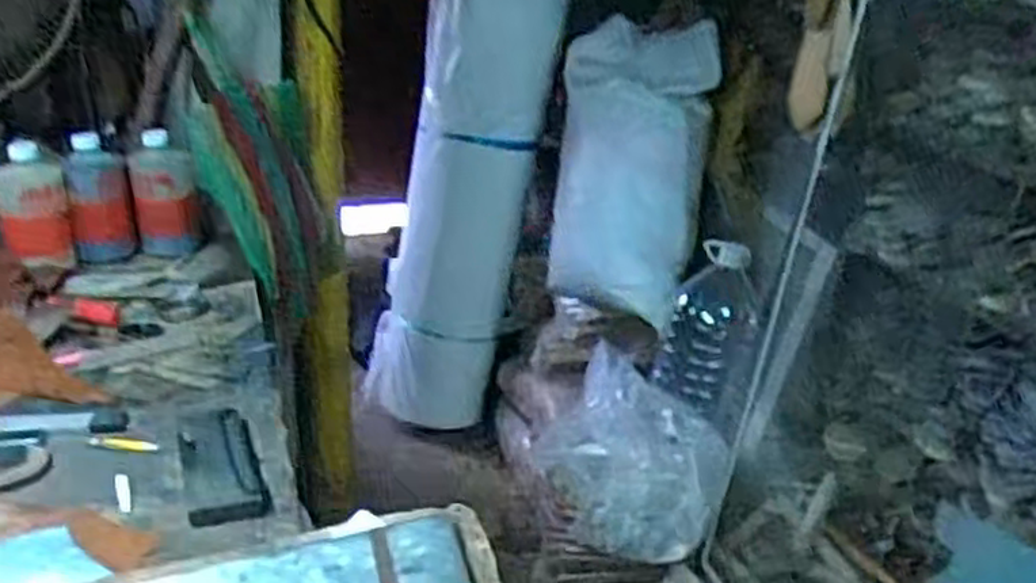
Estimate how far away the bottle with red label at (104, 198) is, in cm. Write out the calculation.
Edges: (89, 130), (109, 263)
True size: about 16.2 cm
Size in the image = sqrt((109 - 89)^2 + (263 - 130)^2) = 134 px
Focal length: about 960 px
Depth = focal length * true size / size in the image = 960 * 16.2 / 134 = 116.1 cm
